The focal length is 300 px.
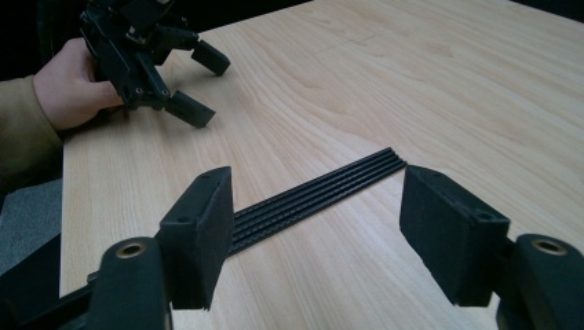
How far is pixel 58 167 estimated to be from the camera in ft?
0.980

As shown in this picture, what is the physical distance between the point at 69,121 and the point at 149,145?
7.9 cm

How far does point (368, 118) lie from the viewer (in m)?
0.281

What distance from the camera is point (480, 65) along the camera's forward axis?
32.7 cm

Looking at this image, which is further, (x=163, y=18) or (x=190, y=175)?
(x=163, y=18)

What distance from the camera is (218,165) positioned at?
256mm

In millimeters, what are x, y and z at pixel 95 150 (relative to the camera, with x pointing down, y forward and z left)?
(-13, 280, 184)

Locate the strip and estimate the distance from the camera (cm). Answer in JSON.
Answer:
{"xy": [317, 191], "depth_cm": 22.5}

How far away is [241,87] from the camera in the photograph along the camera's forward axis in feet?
1.095

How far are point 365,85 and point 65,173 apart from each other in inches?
11.75

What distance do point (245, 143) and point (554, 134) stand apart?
26.4 centimetres

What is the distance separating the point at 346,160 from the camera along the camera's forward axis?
24.9 centimetres

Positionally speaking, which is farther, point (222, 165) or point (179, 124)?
point (179, 124)

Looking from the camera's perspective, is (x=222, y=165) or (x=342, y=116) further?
(x=342, y=116)

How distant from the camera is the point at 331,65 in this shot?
351 millimetres

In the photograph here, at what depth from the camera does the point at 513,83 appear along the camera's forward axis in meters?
0.301

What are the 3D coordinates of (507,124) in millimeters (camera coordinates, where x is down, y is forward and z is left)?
(-36, 262, -191)

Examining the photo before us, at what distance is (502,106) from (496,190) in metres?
0.107
